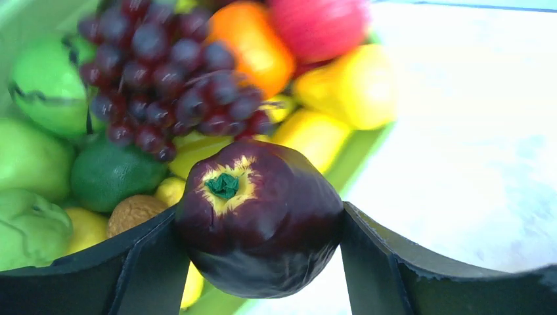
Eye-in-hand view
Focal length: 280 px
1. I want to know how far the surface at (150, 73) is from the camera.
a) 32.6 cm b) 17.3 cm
b
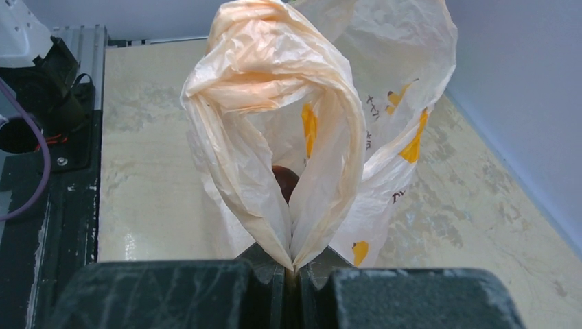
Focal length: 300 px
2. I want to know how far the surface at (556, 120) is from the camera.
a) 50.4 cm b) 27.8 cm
a
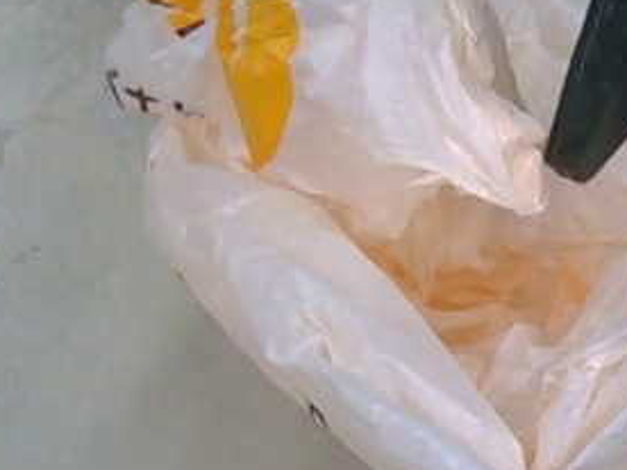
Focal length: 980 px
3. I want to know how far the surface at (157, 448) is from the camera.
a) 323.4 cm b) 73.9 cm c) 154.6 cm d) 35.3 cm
d
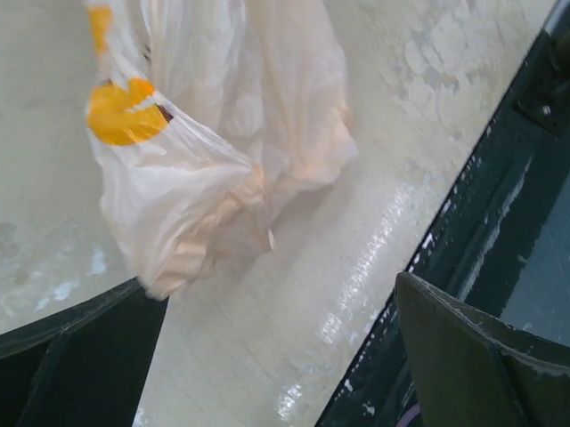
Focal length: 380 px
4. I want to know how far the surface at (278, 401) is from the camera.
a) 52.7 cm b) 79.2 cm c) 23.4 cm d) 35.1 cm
d
